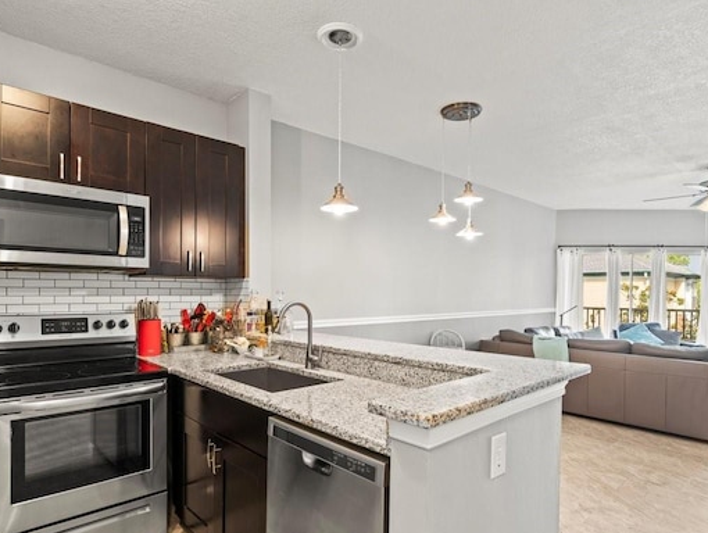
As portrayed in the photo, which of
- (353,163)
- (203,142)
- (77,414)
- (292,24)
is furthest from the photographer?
(353,163)

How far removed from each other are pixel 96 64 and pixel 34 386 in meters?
2.06

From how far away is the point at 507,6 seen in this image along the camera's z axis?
92.5 inches

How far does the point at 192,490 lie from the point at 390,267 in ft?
10.2

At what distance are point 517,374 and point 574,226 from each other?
7.33 meters

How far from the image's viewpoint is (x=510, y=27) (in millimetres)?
2527

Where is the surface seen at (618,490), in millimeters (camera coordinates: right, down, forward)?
(1772, 1503, 3060)

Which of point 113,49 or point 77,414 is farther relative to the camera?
point 113,49

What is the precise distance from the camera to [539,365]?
187cm

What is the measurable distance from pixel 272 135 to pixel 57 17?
5.49ft

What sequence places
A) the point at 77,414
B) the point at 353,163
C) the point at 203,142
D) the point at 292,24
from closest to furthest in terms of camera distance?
1. the point at 77,414
2. the point at 292,24
3. the point at 203,142
4. the point at 353,163

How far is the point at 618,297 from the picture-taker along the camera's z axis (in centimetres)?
794

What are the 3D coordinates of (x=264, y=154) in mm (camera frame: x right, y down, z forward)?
(-655, -814, 3484)

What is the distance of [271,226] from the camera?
365cm

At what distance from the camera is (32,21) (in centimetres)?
257

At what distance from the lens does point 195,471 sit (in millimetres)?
2288

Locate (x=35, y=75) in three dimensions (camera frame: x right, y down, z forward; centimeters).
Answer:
(-185, -110, 279)

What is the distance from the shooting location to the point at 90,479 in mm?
2180

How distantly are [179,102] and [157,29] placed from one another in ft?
2.63

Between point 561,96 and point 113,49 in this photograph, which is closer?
point 113,49

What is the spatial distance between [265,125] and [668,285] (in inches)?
296

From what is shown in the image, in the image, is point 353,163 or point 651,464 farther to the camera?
point 353,163

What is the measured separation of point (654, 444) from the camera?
3977mm
